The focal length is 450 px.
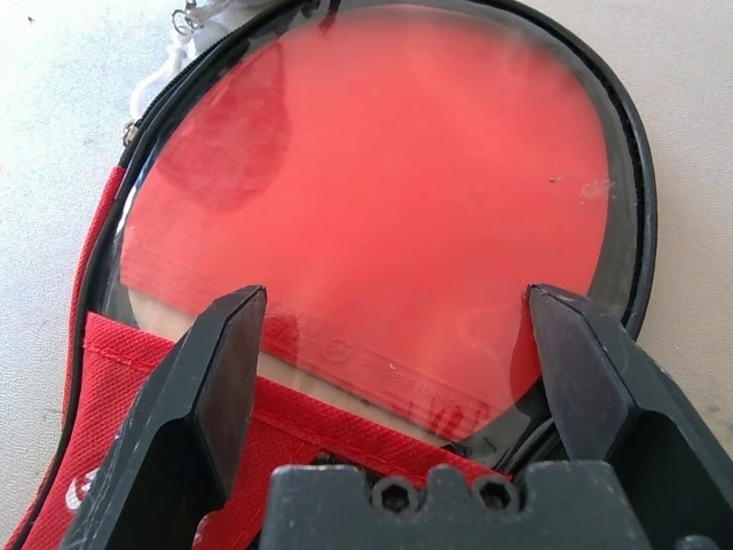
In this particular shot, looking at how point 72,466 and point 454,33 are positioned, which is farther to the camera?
point 454,33

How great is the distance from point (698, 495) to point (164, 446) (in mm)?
83

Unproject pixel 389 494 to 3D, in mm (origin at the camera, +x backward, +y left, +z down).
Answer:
(-63, -4, 31)

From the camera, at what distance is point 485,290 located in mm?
136

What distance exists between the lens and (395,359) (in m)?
0.131

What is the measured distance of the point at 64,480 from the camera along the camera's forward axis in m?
0.113

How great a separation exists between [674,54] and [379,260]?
14.4 centimetres

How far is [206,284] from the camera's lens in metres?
0.143

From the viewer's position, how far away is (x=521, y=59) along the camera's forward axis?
0.168 meters

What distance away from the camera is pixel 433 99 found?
0.162 m

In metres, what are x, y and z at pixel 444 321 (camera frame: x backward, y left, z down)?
(-0.134, -0.025, 0.014)

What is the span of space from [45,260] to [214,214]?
7.2cm

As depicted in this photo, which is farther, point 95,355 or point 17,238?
point 17,238

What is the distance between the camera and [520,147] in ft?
0.504

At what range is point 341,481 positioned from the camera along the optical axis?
0.202 ft

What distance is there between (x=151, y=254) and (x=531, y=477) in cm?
13.0

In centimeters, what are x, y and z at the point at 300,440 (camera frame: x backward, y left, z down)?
(-11.6, 1.5, 4.3)

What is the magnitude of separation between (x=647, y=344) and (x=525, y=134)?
78 millimetres

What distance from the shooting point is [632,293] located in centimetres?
13.5

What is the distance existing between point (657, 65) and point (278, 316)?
6.72 inches

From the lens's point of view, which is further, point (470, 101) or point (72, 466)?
point (470, 101)
